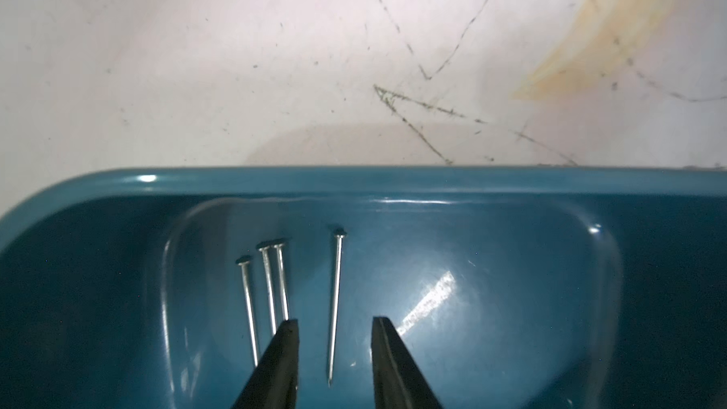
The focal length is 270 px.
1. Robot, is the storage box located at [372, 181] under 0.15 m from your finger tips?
Yes
